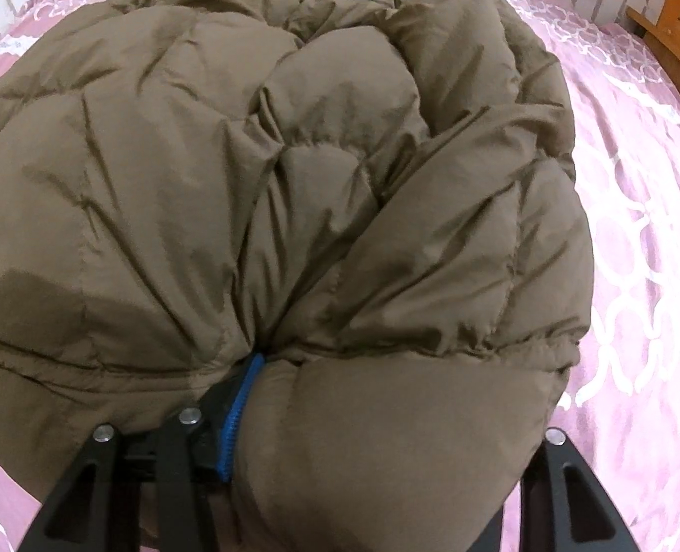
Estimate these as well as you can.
The spot at x=175, y=329 sits 8.1 cm from the camera.
From the lens, the spot at x=234, y=215 is about 9.2 cm away.
Along the camera's viewing axis, the spot at x=171, y=328 is 8.0 cm out.
In camera coordinates, the spot at x=196, y=232 has a depth of 8.3 cm.
